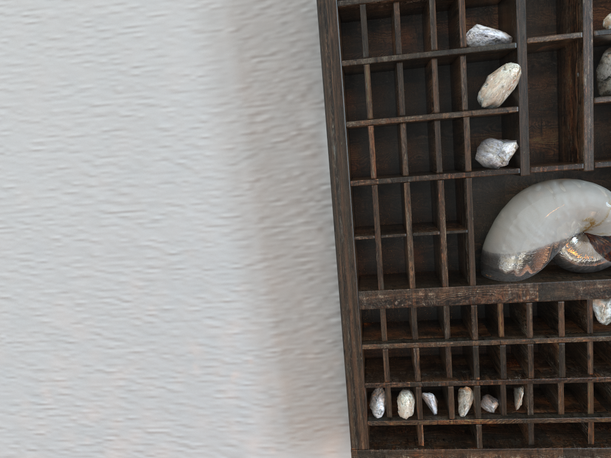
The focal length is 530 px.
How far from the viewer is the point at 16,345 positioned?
512 mm

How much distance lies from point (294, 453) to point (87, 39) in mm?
420

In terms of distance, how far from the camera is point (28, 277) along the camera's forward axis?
19.8 inches

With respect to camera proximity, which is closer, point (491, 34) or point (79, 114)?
point (491, 34)

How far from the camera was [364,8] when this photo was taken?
1.21 ft

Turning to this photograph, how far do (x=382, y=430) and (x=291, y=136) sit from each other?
26cm

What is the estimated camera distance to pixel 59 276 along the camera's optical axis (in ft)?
1.64

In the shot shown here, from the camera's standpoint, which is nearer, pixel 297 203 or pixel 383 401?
pixel 383 401

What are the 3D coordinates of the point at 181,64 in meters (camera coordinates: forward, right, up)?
(0.47, -0.11, 0.14)

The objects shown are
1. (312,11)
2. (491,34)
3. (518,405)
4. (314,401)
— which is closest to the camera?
(491,34)

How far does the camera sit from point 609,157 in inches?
15.9

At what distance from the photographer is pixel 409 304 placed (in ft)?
1.30

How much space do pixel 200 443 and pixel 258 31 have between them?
0.38 metres

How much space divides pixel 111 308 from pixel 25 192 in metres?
0.13

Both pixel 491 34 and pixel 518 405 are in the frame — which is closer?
pixel 491 34

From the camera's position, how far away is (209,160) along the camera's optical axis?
470 mm

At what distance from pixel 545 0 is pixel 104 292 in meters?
0.45

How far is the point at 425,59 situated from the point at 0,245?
0.42 meters

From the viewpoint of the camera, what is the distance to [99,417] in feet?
1.67

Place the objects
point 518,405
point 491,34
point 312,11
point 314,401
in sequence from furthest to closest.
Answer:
point 314,401, point 312,11, point 518,405, point 491,34

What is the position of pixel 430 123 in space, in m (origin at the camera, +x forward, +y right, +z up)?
(0.40, 0.09, 0.08)

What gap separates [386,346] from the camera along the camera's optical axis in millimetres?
403

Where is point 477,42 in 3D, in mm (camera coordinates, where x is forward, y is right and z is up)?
(369, 120, 128)
